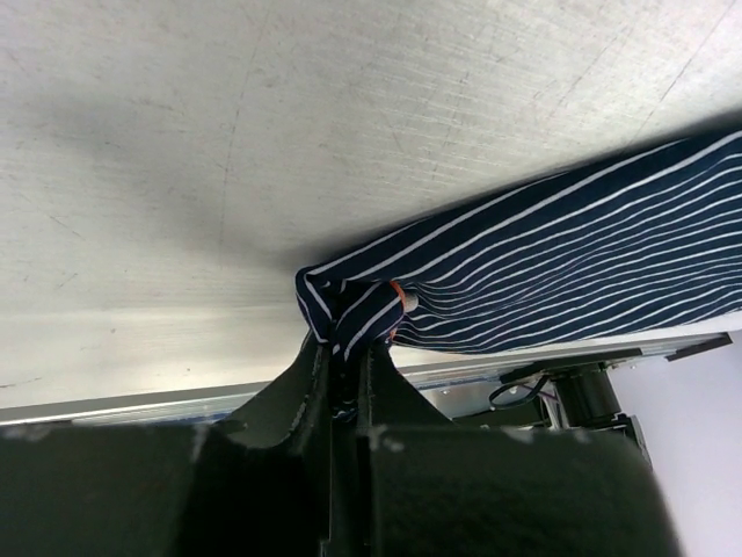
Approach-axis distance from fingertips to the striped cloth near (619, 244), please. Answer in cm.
1.9
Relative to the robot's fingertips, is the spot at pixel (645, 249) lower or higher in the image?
higher
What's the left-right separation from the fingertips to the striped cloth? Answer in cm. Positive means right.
8.3
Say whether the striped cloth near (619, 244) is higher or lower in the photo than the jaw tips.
higher
